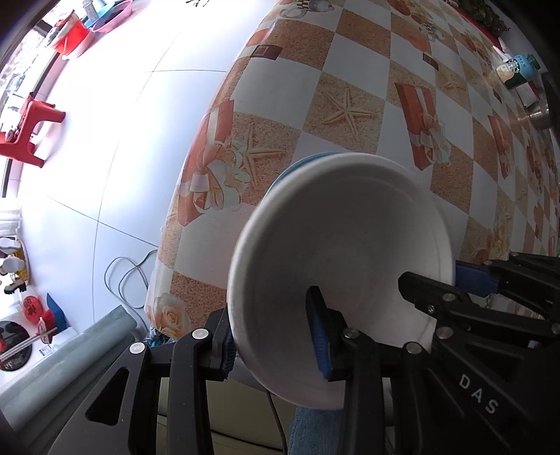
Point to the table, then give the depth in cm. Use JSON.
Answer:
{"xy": [350, 88], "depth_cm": 14.5}

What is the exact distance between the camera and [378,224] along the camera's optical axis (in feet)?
0.36

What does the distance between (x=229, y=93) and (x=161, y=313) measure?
7.74 inches

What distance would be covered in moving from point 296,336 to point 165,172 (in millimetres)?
781

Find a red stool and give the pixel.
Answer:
(28,130)

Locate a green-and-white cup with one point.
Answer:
[515, 72]

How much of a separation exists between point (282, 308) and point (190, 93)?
2.892 feet

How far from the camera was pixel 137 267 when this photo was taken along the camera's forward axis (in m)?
0.74

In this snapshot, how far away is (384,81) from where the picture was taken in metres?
0.14

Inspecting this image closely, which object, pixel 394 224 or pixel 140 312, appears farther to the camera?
pixel 140 312

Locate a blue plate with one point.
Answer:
(298, 166)

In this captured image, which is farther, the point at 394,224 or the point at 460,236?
the point at 460,236

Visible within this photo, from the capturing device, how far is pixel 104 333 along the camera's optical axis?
2.077ft

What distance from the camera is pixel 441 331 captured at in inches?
2.50

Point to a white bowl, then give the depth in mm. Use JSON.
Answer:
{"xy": [350, 245], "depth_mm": 120}

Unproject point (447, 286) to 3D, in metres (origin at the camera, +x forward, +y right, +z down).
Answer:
(0.084, 0.088, 0.024)

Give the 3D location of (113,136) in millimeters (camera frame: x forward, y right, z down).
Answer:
(641, -713, -452)

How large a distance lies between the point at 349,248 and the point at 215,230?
0.10 meters

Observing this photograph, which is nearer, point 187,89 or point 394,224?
point 394,224

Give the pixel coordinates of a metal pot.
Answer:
(541, 112)

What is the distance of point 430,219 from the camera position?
9.9 centimetres

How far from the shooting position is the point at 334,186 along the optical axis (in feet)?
0.30

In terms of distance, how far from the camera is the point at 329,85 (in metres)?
0.14
